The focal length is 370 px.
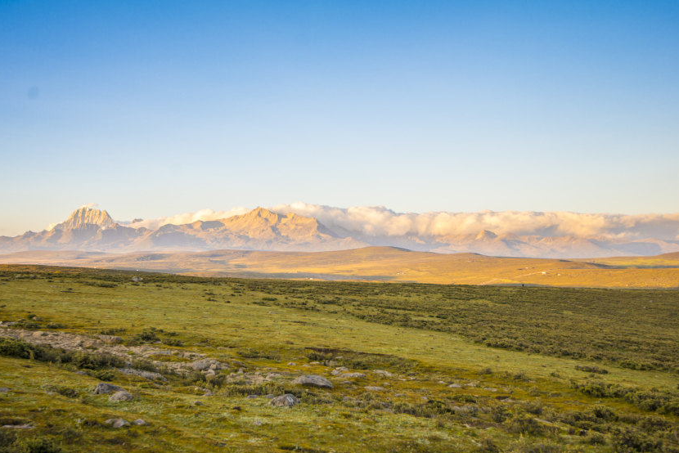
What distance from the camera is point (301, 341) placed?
33622mm

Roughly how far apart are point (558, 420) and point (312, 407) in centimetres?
1186

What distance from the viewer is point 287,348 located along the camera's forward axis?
98.7 feet

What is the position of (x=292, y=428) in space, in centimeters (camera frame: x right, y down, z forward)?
(-176, 746, 1297)

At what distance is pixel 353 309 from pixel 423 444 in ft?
162

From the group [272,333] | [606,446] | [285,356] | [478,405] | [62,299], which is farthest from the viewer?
[62,299]

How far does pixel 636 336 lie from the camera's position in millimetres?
50993

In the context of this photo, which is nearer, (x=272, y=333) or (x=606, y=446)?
(x=606, y=446)

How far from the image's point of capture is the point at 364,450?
11871 millimetres

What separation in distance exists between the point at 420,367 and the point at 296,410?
15.7m

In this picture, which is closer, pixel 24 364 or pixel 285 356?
pixel 24 364

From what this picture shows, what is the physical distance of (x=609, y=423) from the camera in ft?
57.3

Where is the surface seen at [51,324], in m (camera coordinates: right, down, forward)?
(-23.75, 8.11, 27.91)

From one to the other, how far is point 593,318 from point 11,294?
295ft

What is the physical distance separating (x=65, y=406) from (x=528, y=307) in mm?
83743

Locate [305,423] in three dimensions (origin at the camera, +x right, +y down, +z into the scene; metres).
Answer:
(-1.35, 7.66, 13.71)

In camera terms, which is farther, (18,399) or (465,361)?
(465,361)

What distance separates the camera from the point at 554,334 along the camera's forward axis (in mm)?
49959

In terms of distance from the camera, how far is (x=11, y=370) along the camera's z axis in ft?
43.7

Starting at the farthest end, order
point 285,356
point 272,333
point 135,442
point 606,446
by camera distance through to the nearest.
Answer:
point 272,333, point 285,356, point 606,446, point 135,442

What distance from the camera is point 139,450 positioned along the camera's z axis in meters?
9.06

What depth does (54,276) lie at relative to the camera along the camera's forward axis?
233ft

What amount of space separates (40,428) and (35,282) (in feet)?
219
